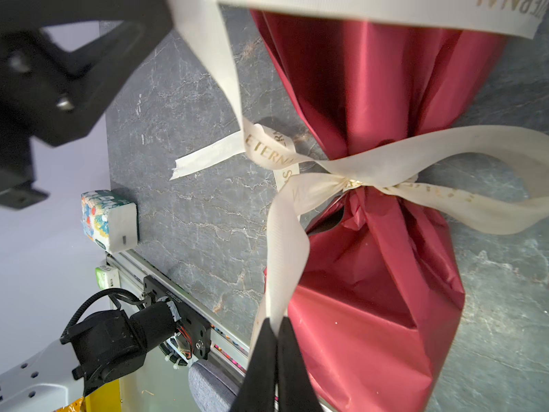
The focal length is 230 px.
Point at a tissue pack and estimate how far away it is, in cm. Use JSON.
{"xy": [109, 220], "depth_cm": 42.9}
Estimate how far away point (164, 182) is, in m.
0.394
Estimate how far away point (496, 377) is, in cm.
16.5
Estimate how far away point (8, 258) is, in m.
0.466
